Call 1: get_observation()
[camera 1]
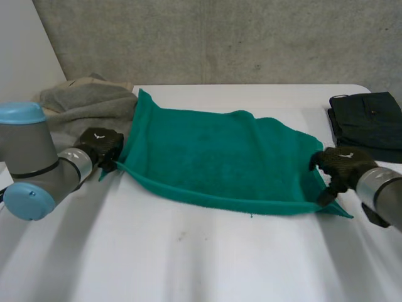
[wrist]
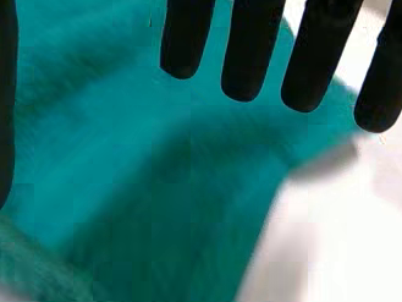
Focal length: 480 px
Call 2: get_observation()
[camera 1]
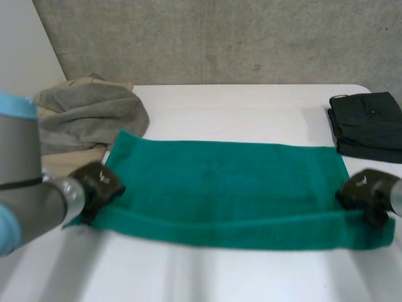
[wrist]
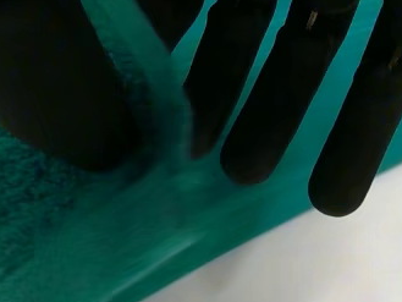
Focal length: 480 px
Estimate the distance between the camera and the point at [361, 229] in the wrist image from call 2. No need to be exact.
23 cm.

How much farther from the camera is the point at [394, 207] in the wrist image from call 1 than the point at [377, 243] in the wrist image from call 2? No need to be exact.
5 cm.

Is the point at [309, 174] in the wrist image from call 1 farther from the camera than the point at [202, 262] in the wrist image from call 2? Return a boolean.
True

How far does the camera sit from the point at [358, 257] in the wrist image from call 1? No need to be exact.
24 cm.

